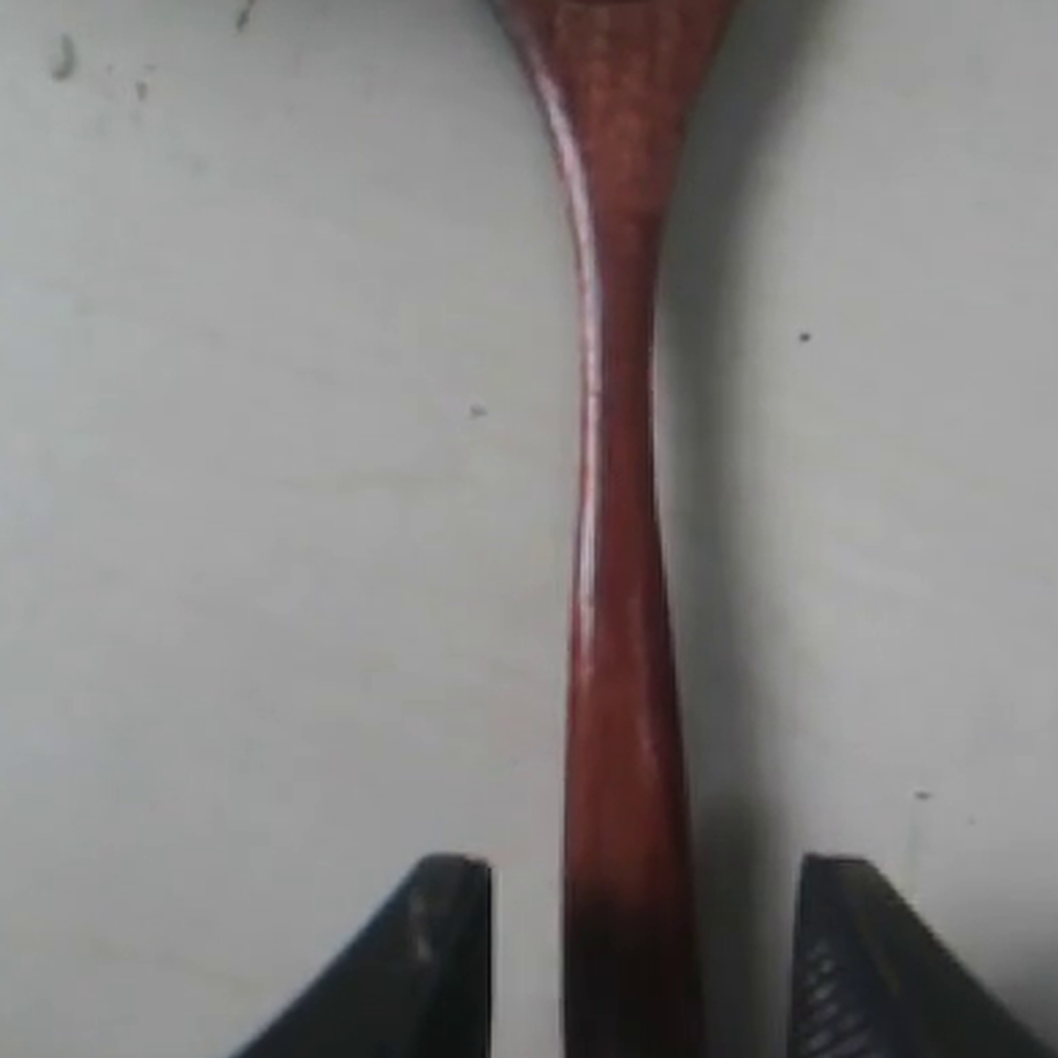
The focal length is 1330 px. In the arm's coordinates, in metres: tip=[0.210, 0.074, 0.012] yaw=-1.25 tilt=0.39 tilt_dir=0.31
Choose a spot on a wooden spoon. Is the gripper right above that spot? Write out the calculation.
Wooden spoon: at (617, 66)
Where the gripper would land: (648, 911)
Gap right in the image ≈ -0.005 m
Gap up in the image ≈ 0.089 m
Image right, in the arm's axes = (cos(yaw), sin(yaw)) = (cos(-1.25), sin(-1.25)) = (0.315, -0.949)
Image up, in the arm's axes = (-sin(yaw), cos(yaw)) = (0.949, 0.315)
Move = gap right · image right + gap up · image up = -0.005 · (0.315, -0.949) + 0.089 · (0.949, 0.315) = (0.083, 0.033) m
New position = tip + move = (0.210, 0.074) + (0.083, 0.033) = (0.293, 0.107) m
Length of the move = √(0.083² + 0.033²) = 0.089 m
Lined up (within 0.02 m)? 0.089 ≥ 0.02, so no
